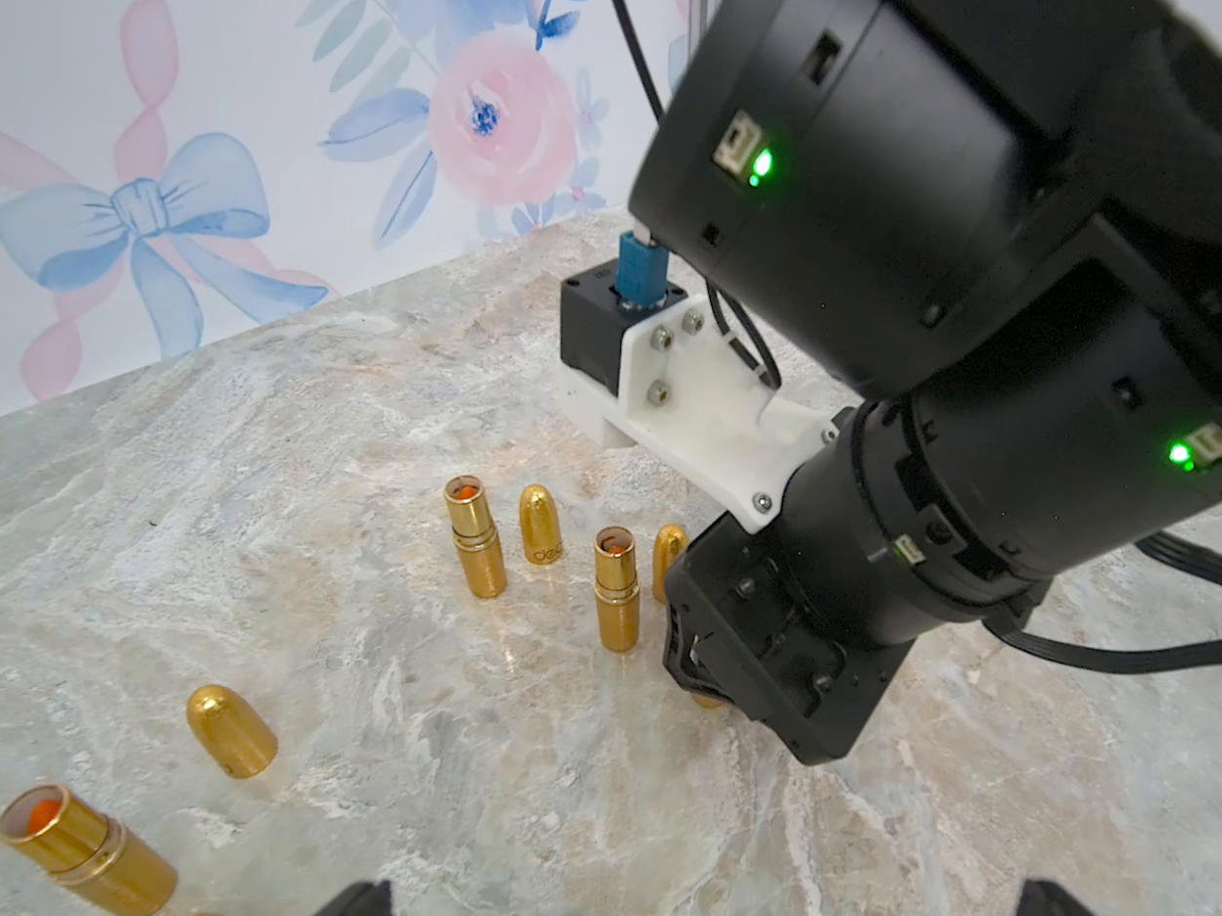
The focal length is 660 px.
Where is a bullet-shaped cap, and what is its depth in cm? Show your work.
Location: (233, 733)
Edges: (195, 690), (264, 769)
Size in pixels = √((264 − 195)² + (769 − 690)²) = 105 px
Physical size ≈ 4.0 cm
Distance from the camera = focal length × physical size ÷ size in pixels = 660 × 4.0 ÷ 105 = 25.1 cm
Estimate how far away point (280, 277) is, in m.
0.490
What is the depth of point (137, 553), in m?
0.329
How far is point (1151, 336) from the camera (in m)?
0.106
